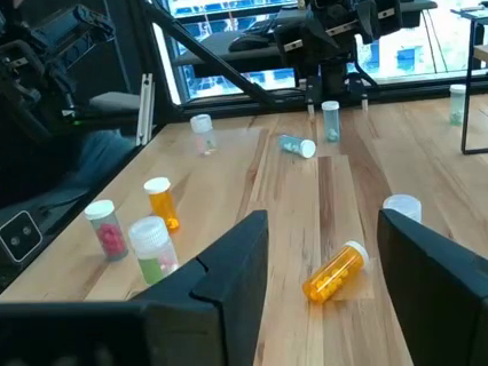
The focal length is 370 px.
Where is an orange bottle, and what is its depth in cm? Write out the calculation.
Location: (336, 273)
Edges: (309, 299), (363, 247)
Size in pixels = sqrt((363 - 309)^2 + (299 - 247)^2) = 75 px
Physical size ≈ 6.7 cm
Depth = focal length * physical size / size in pixels = 370 * 6.7 / 75 = 33.1 cm
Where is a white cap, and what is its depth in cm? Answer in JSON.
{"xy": [101, 207], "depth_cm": 36.9}
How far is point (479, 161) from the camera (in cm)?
49.3
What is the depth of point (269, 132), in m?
0.677
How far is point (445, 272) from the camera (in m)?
0.069
